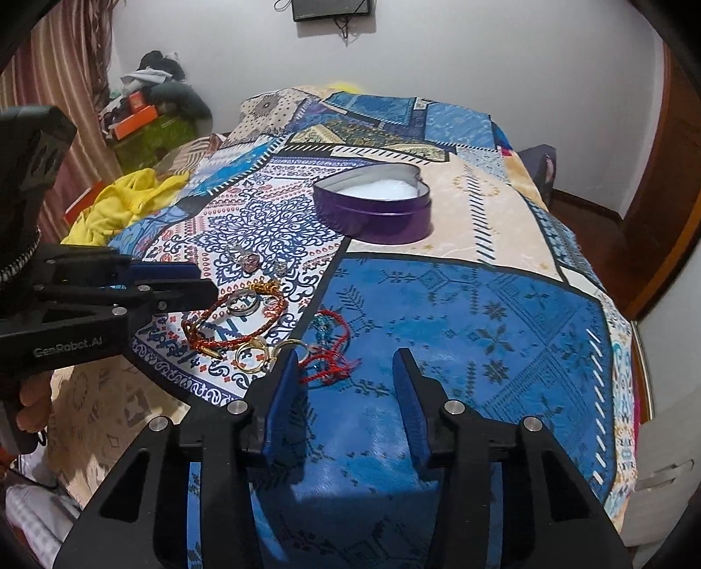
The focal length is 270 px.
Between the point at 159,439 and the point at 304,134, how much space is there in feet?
1.423

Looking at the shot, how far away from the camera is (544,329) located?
121 mm

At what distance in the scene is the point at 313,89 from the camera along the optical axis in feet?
2.215

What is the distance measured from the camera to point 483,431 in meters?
0.061

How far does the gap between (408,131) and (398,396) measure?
71.2cm

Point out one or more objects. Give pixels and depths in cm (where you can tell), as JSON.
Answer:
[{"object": "red string bracelet", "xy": [332, 355]}, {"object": "braided red-and-gold bracelet", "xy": [202, 313]}, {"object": "yellow cloth", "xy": [118, 205], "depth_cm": 47.9}, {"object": "purple heart-shaped tin", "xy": [376, 225], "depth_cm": 18.9}]

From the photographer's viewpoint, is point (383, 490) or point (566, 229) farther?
point (566, 229)

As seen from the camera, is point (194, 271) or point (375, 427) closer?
point (375, 427)

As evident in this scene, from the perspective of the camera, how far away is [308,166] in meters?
0.330

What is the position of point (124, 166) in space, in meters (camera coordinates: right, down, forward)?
(-1.454, -0.830, 1.234)

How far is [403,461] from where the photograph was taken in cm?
9.0

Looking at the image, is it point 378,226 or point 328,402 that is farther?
point 378,226

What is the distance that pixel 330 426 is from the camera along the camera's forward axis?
0.106 m

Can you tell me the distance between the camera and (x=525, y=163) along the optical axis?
1061mm

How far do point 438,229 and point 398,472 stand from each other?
0.173 meters

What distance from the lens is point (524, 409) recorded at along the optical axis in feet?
0.311

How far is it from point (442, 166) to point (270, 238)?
233mm

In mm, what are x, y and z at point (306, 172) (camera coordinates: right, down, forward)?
(-45, -150, 322)
